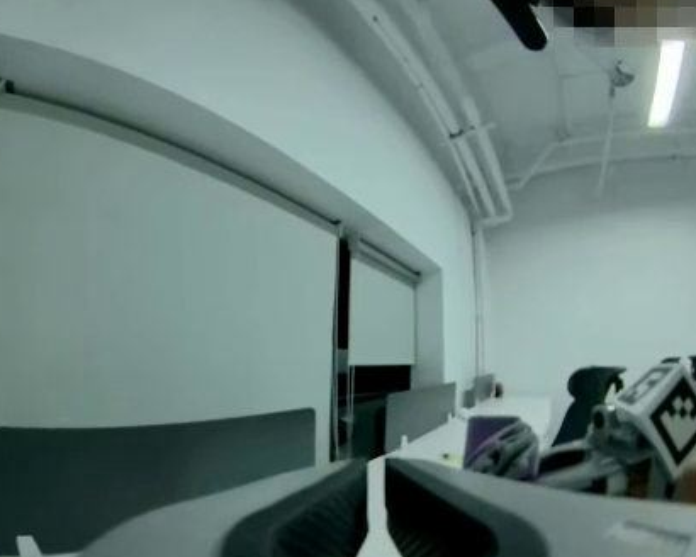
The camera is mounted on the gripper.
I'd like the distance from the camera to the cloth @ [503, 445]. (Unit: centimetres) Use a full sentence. The distance between the lens and the cloth @ [503, 445] is 14 centimeters.
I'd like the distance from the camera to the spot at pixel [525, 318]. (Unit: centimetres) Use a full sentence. The distance between the lens and the spot at pixel [525, 318] is 244 centimeters.
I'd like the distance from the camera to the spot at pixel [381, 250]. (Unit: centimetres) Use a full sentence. The distance between the lens and the spot at pixel [381, 250] is 158 centimeters.
